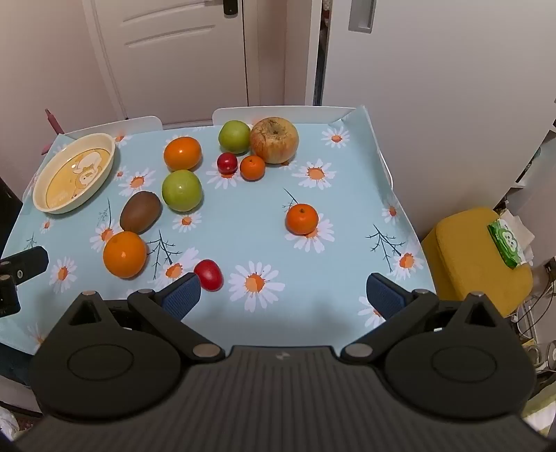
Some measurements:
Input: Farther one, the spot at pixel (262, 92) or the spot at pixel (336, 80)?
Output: the spot at pixel (262, 92)
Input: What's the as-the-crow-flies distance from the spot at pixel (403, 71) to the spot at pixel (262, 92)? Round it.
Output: 39 in
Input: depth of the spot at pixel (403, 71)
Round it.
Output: 17 in
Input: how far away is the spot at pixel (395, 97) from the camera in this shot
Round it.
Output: 19 in
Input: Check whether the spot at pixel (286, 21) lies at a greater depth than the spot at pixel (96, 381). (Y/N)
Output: Y
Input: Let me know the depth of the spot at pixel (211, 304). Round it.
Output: 10 in
